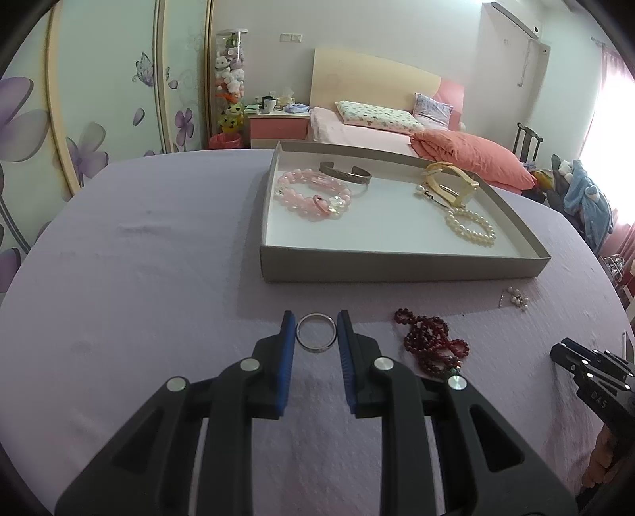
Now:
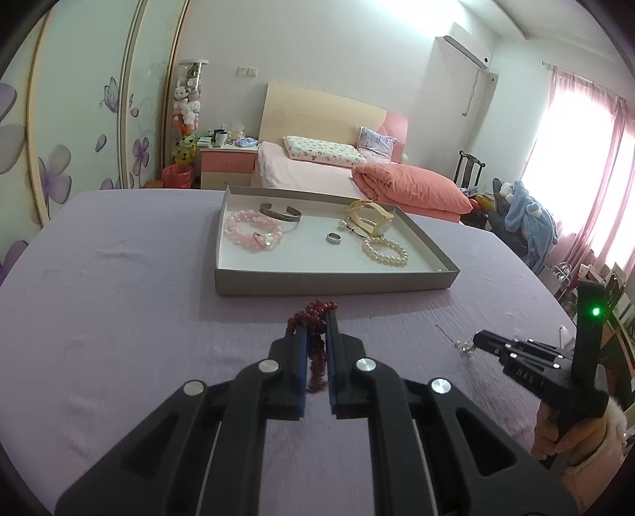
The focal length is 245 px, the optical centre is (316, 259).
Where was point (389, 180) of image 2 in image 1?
[451, 147]
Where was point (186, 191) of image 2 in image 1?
[231, 152]
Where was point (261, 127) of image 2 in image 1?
[312, 93]
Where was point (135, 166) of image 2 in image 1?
[179, 136]
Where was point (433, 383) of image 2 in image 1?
on the gripper
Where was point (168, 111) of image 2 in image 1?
[210, 82]
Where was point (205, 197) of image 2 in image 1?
[252, 157]
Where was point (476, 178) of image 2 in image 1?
[534, 153]
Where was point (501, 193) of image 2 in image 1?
[560, 171]
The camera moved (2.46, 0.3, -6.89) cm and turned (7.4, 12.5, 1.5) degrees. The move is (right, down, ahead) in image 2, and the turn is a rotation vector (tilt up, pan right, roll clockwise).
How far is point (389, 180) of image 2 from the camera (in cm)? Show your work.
Same point in image 1: (451, 147)
Lens distortion: too large to triangulate
Depth by eye ~ 125.8 cm
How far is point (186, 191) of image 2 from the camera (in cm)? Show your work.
Same point in image 1: (231, 152)
Lens distortion: too large to triangulate
Depth by eye ~ 39.2 cm
